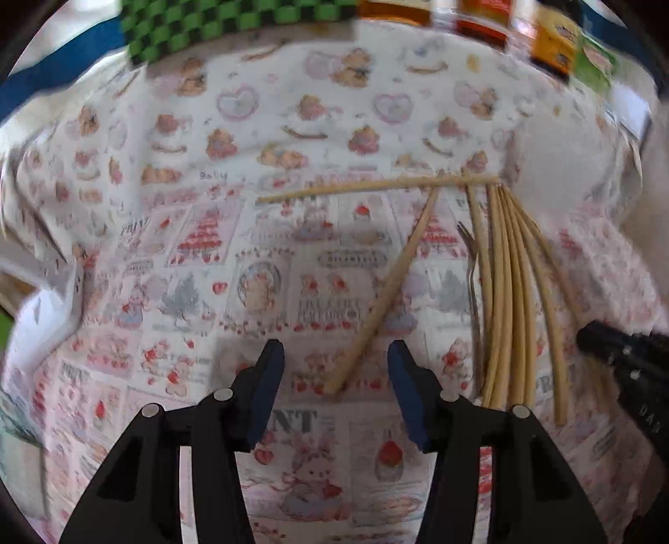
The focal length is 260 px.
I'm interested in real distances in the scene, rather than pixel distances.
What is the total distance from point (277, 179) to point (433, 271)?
0.528 ft

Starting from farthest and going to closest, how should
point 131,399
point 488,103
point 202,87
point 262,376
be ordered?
point 488,103, point 202,87, point 131,399, point 262,376

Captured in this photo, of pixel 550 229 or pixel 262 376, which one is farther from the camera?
pixel 550 229

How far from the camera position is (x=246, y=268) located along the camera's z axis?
0.530 feet

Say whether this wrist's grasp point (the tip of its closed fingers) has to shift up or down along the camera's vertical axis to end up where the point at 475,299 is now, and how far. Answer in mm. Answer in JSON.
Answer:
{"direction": "up", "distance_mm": 22}

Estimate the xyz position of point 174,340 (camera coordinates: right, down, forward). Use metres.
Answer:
(-0.095, 0.037, 0.130)

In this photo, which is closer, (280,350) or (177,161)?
(280,350)

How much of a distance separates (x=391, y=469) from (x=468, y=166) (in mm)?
282

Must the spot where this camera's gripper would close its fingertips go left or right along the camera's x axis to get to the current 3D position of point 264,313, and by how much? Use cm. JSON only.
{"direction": "left", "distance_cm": 3.9}

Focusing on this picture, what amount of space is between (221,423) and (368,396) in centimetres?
7.5

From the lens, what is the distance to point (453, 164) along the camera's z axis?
9.17 inches

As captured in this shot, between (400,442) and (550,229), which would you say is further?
(550,229)

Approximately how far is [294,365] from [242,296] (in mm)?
54

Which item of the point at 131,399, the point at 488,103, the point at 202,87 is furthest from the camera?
the point at 488,103

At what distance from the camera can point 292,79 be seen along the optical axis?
0.511ft

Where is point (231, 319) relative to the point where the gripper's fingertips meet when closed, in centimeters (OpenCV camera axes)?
(-5.9, -1.1, 0.9)

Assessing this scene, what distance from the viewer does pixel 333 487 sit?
88 millimetres

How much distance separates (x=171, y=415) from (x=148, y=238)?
18.5cm

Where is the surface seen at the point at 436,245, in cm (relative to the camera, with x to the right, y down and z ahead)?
(7.4, -2.5, 17.2)

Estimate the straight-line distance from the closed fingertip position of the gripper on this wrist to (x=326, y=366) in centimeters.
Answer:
1.1

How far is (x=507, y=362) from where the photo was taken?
11.7 centimetres

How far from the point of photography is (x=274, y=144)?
0.206 metres

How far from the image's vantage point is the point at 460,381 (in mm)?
116

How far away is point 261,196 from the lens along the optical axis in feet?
0.683

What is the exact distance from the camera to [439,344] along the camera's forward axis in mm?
129

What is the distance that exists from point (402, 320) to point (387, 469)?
0.080 meters

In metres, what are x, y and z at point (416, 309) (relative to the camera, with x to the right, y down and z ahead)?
(0.048, 0.017, 0.142)
